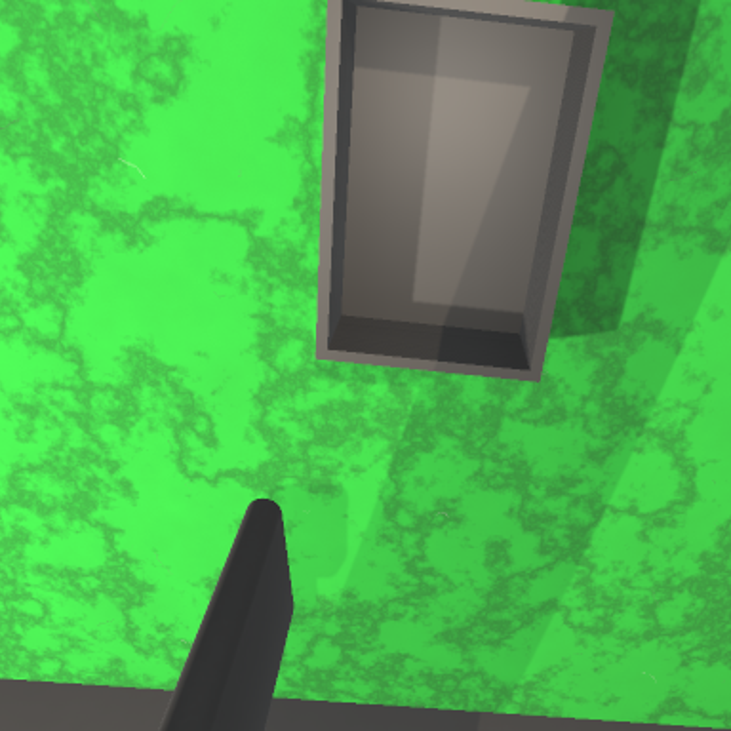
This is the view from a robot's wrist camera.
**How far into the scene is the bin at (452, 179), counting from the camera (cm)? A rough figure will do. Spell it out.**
thirty-five centimetres

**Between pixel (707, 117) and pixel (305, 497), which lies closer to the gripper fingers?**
pixel (707, 117)

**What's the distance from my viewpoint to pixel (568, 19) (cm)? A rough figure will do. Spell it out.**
twenty-seven centimetres

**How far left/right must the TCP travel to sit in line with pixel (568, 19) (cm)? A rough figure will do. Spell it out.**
four centimetres right

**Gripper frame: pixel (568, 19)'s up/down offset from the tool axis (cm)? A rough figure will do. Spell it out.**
eight centimetres up

